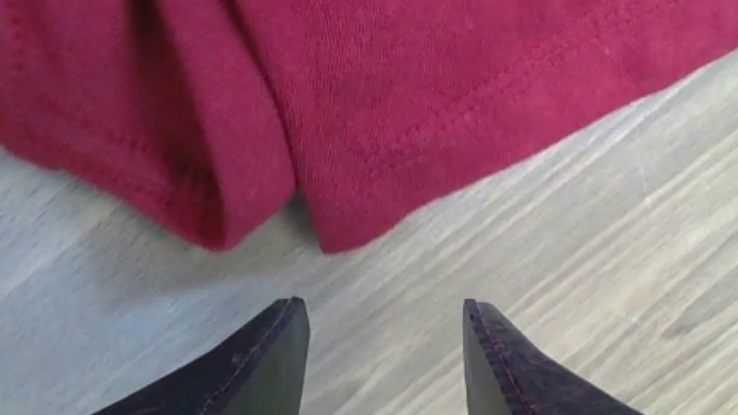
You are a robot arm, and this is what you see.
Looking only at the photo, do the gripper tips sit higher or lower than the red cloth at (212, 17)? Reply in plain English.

The gripper tips are lower in the photo.

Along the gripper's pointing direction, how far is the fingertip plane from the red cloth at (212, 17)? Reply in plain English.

27 mm along the approach axis.

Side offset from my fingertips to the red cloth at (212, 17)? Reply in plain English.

Around 30 mm to the left.

